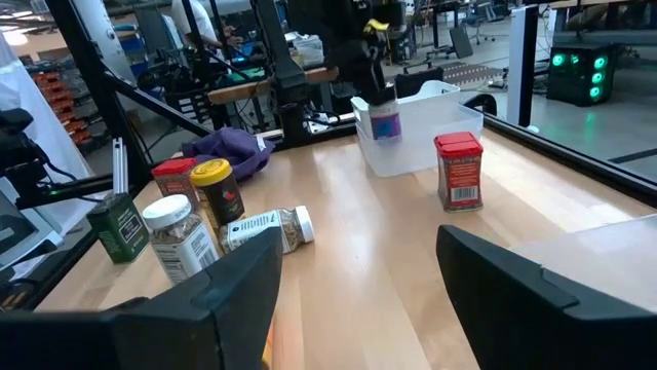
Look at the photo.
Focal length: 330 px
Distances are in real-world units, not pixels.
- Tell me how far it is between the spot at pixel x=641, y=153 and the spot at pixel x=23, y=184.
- 326.2 cm
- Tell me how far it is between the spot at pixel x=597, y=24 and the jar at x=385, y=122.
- 407.5 cm
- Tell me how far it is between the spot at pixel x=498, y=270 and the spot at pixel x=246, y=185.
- 57.5 cm
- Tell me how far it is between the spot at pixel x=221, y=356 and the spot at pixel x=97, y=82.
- 81.0 cm
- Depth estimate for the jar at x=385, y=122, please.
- 49.9 cm
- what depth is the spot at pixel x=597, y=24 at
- 326.4 cm
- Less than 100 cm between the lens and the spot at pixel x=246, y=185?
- yes
